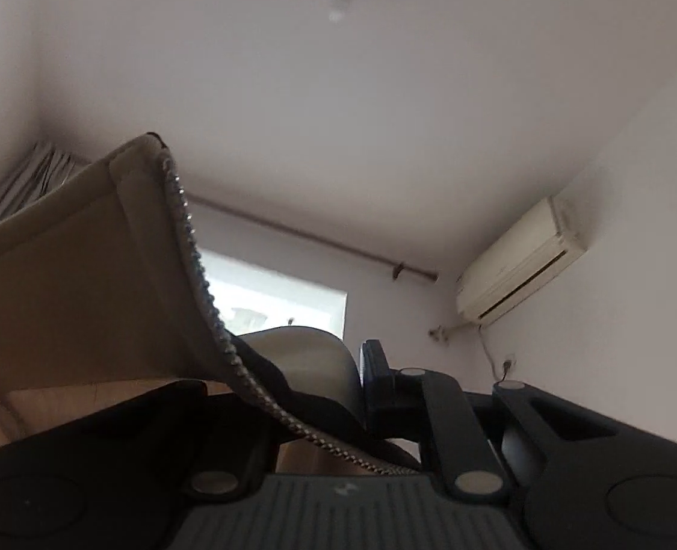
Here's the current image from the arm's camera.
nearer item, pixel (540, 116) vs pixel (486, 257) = pixel (540, 116)
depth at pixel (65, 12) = 4.4 ft
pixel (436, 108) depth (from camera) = 5.2 ft
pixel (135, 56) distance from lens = 5.0 ft
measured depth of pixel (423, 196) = 6.6 ft
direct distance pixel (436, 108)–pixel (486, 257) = 3.0 ft
